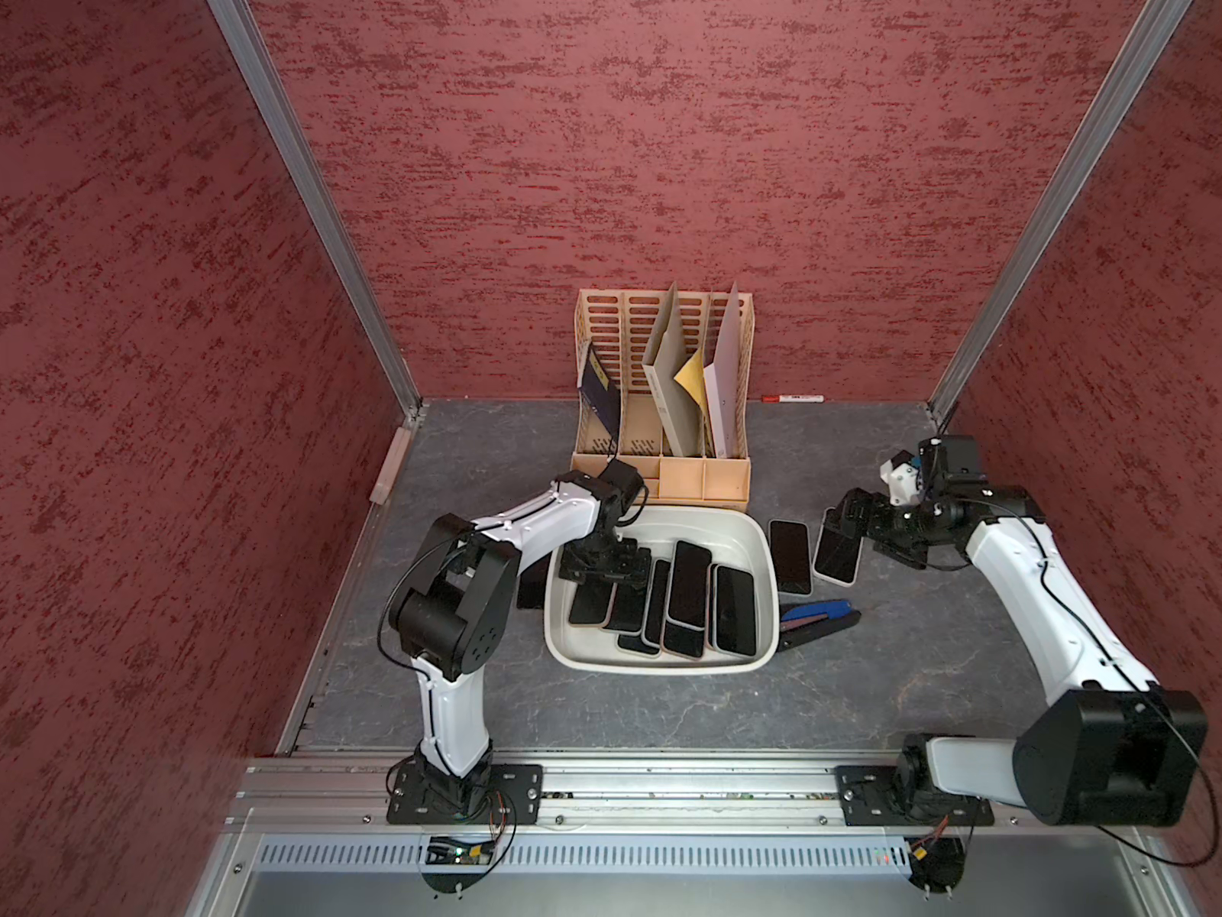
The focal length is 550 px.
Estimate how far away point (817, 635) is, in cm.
89.1
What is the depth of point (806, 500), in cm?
107.3
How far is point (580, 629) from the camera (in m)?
0.905
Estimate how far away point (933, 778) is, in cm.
64.4
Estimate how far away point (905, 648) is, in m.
0.898
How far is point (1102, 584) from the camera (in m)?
0.826
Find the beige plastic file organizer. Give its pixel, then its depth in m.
(666, 475), 1.043 m
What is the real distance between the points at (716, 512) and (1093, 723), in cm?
60.2
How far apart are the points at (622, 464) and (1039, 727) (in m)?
0.555
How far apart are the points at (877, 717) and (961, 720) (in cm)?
12.7
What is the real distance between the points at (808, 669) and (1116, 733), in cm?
50.2
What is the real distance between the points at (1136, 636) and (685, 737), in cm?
64.6
